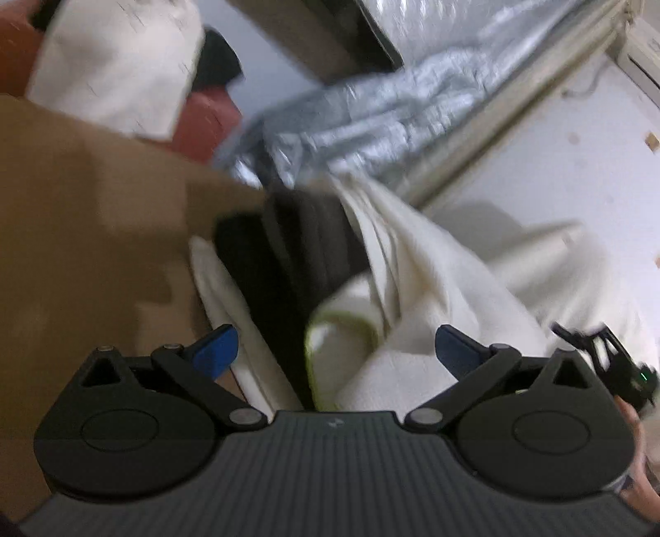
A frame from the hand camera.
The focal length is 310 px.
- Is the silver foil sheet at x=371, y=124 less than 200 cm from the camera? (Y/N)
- Y
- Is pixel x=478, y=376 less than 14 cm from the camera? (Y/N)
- Y
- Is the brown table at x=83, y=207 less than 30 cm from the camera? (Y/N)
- Y
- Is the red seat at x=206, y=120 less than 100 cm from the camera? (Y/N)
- Y
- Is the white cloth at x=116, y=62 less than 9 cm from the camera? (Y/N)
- N
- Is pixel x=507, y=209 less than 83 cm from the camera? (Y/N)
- N
